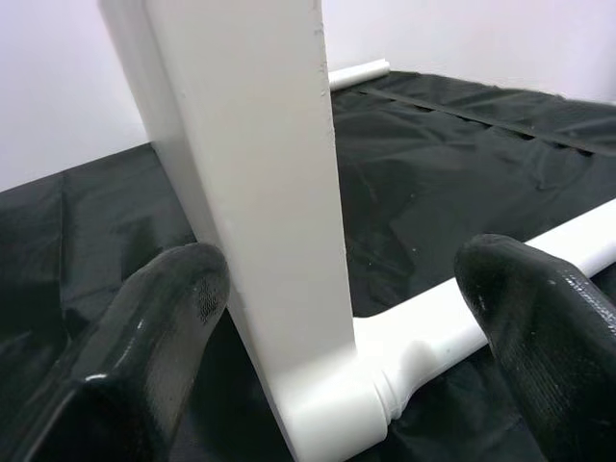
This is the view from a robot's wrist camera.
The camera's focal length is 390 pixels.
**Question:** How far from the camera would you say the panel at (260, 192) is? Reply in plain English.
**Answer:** Looks like 4.0 inches.

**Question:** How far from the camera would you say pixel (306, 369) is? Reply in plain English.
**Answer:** Looks like 5.5 inches.

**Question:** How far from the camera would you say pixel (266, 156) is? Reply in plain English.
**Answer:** Looks like 3.8 inches.

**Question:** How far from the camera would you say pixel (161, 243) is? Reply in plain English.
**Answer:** Looks like 13.5 inches.

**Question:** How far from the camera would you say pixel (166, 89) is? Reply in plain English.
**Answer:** Looks like 3.6 inches.

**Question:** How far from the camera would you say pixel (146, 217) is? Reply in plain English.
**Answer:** Looks like 15.4 inches.

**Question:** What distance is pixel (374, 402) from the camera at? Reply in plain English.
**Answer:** About 5.8 inches from the camera.

